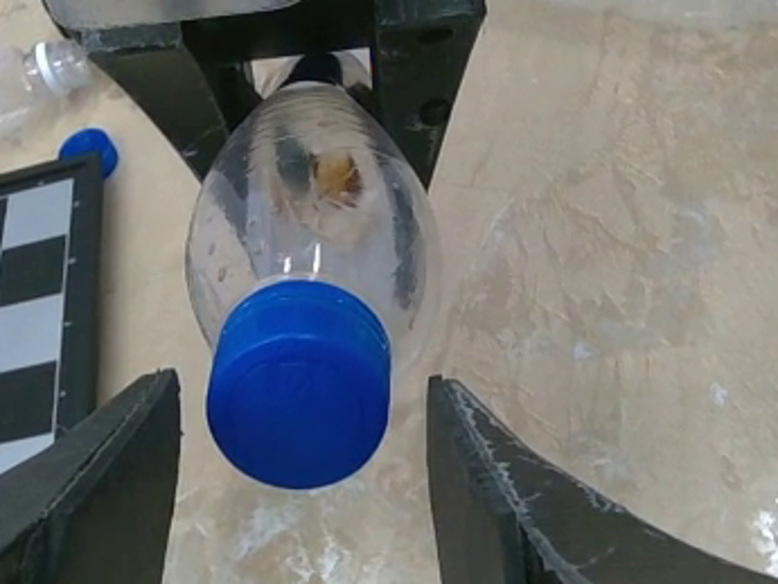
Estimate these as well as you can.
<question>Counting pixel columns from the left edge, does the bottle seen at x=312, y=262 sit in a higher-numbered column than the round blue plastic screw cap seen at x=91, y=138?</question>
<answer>Yes</answer>
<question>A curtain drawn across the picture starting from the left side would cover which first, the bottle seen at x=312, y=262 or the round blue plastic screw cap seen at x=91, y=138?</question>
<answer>The round blue plastic screw cap</answer>
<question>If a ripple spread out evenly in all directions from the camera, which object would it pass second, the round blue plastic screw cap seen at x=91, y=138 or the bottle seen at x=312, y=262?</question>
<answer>The round blue plastic screw cap</answer>
